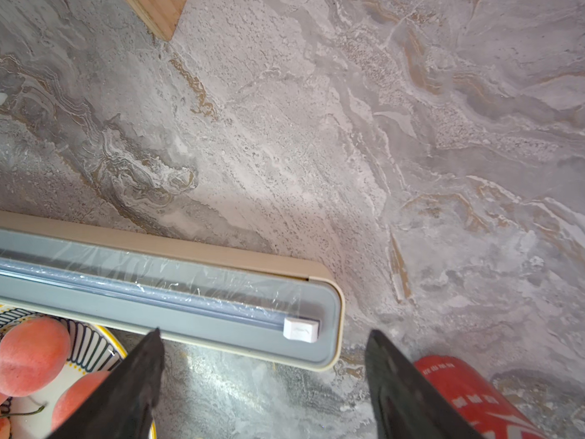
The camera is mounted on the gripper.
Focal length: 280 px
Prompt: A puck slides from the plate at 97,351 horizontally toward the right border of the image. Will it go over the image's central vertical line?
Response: yes

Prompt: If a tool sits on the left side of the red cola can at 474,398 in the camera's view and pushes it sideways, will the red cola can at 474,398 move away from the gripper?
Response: yes

